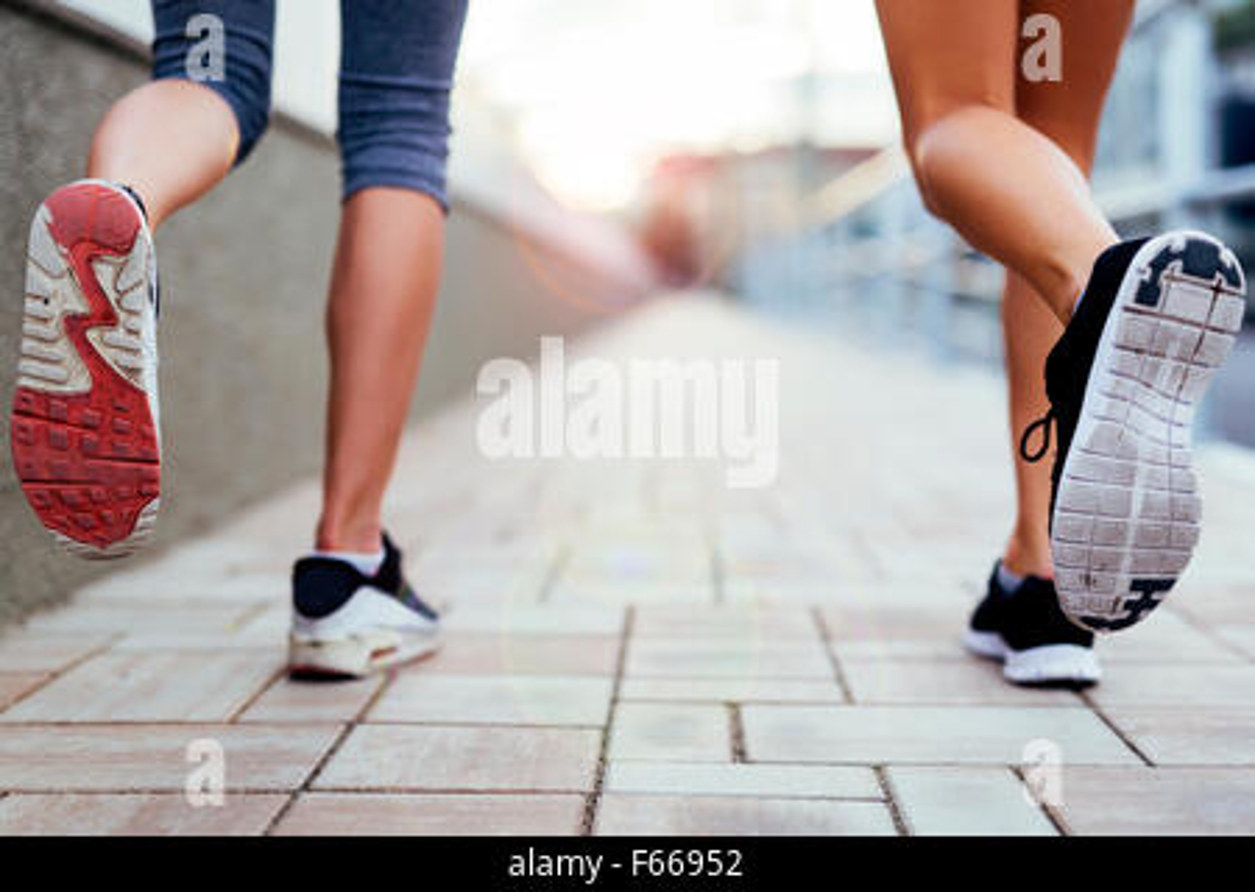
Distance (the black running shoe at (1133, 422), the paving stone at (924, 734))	0.31 m.
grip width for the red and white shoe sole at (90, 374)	0.09 m.
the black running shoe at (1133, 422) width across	0.09 m.
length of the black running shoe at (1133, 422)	0.26 m.
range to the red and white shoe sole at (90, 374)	1.29 m.
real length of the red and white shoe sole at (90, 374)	0.24 m.
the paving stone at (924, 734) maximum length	0.28 m.
